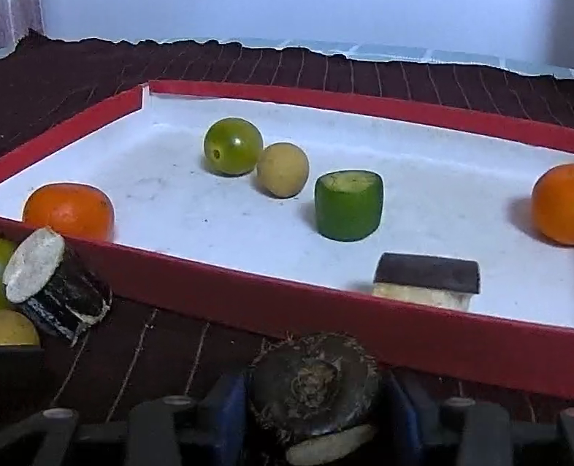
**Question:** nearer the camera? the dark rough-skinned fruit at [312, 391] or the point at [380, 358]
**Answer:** dark rough-skinned fruit at [312, 391]

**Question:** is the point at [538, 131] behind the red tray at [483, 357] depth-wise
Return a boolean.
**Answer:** True

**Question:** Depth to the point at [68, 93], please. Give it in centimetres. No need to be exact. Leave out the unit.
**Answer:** 50

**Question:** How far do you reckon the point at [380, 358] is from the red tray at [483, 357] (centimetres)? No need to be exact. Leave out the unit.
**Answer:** 4

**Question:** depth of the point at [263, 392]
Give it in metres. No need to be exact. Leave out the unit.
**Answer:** 0.13

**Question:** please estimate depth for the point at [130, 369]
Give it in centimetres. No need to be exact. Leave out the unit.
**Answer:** 19

